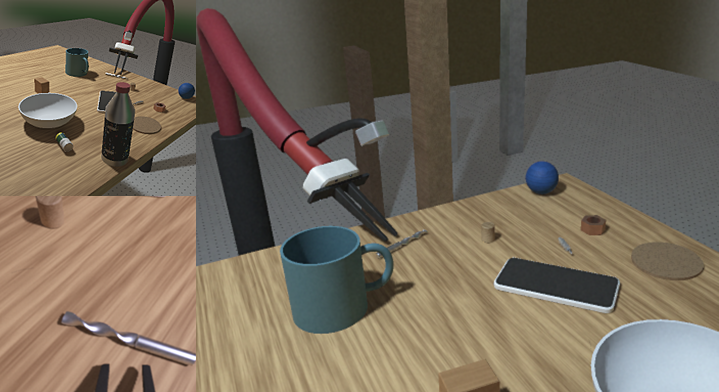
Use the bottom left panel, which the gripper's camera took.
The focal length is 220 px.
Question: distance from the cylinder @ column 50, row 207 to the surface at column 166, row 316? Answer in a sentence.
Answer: The straight-line distance between the cylinder @ column 50, row 207 and the surface at column 166, row 316 is 12.4 cm.

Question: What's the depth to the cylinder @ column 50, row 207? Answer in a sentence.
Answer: The distance between the lens and the cylinder @ column 50, row 207 is 17.8 cm.

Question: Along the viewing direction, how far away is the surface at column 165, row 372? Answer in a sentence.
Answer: The distance between the lens and the surface at column 165, row 372 is 13.9 cm.

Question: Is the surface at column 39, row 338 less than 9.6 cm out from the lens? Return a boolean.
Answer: False

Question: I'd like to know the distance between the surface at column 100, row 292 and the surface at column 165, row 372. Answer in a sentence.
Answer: A string stretched from the surface at column 100, row 292 to the surface at column 165, row 372 would measure 7.4 cm.

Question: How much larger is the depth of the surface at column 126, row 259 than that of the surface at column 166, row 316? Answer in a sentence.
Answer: The offset in depth of the surface at column 126, row 259 relative to the surface at column 166, row 316 is 2.5 cm.

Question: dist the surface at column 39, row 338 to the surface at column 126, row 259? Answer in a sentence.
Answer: The segment joining the surface at column 39, row 338 and the surface at column 126, row 259 has a length of 9.3 cm.

